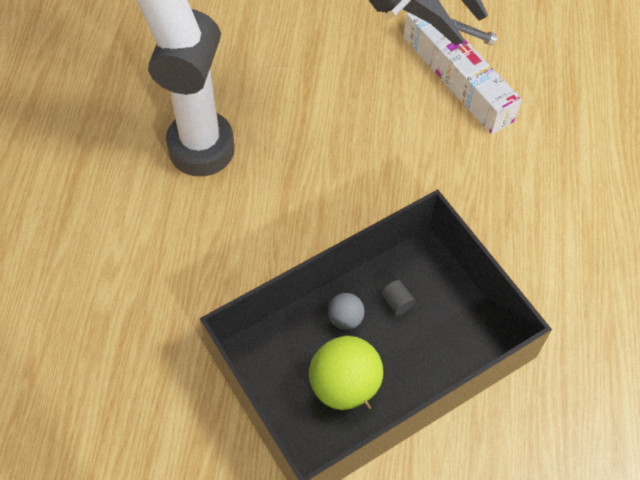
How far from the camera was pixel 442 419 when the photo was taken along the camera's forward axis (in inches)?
38.05

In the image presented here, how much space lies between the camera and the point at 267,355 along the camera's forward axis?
99.7 cm

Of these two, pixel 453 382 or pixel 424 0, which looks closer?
pixel 424 0

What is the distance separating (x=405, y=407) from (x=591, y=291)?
259 mm

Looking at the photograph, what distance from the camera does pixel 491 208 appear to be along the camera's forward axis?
43.18 inches

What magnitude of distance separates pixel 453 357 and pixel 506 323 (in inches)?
2.89

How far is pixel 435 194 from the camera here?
40.02 inches

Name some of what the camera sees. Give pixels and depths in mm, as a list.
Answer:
- ball (346,311): 982 mm
- bolt (486,37): 864 mm

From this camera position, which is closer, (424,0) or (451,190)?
(424,0)

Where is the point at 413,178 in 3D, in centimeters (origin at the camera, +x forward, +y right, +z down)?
(111.7, 11.3, -7.5)

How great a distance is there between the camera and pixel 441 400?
2.978ft

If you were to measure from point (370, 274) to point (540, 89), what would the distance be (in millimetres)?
354

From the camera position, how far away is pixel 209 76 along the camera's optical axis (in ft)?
3.287

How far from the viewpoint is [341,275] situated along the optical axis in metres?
1.046

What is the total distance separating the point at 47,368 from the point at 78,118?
0.335 m

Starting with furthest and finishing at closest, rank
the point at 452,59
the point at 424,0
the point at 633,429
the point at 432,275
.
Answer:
1. the point at 452,59
2. the point at 432,275
3. the point at 633,429
4. the point at 424,0

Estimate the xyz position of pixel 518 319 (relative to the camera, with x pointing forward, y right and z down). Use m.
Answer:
(0.986, 0.213, 0.085)

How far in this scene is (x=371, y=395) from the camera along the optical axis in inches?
36.78
